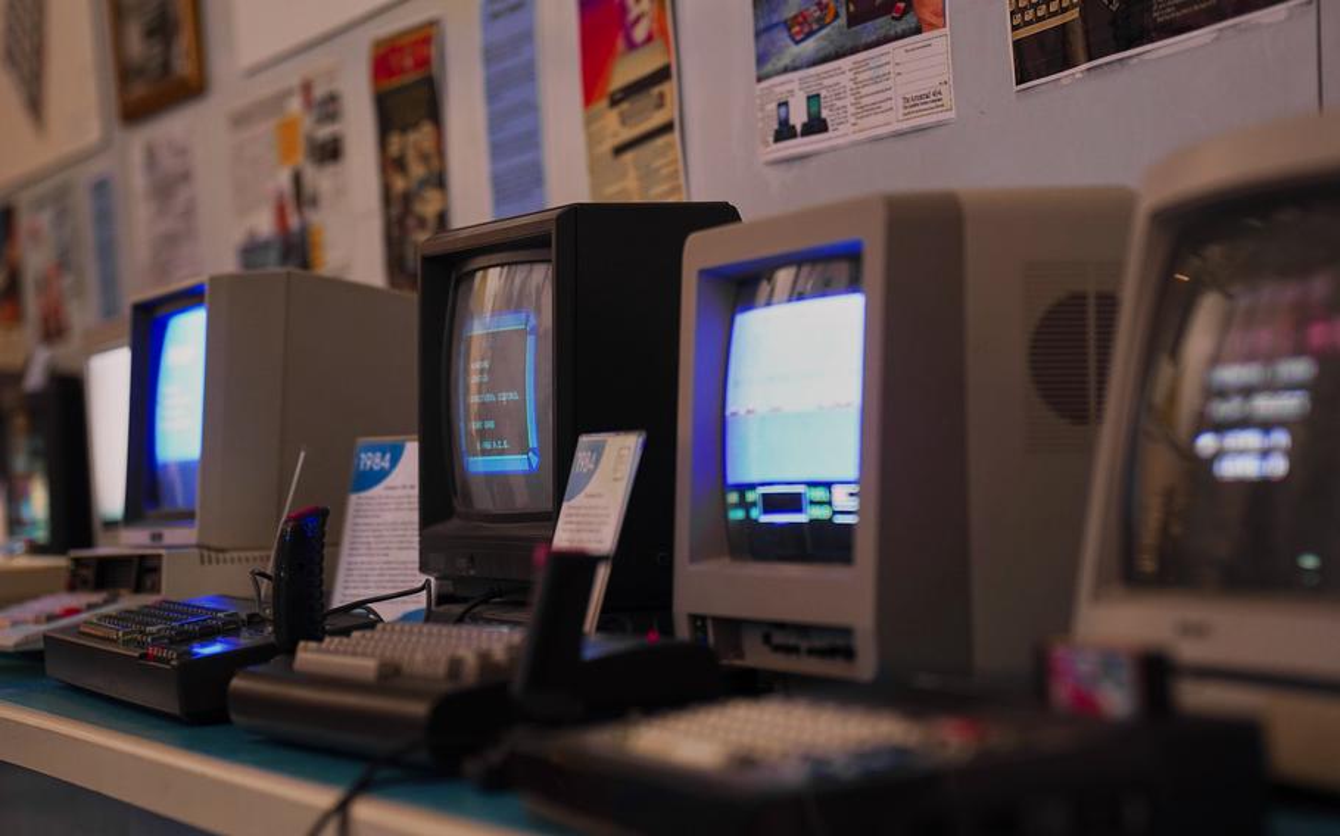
The range from the camera to the information placard @ column 382, row 527 is two hundred twelve centimetres.
The range from the camera to the computer keyboard @ column 388, row 691 is one hundred fifty-four centimetres.
The range from the camera to the crt monitor @ column 891, row 427 is one hundred fifty-six centimetres.
The range from the camera to the newspaper clipping @ column 408, row 147 is two hundred seventy centimetres.
The range from the camera to the black crt monitor @ column 549, row 386 is one hundred eighty-nine centimetres.
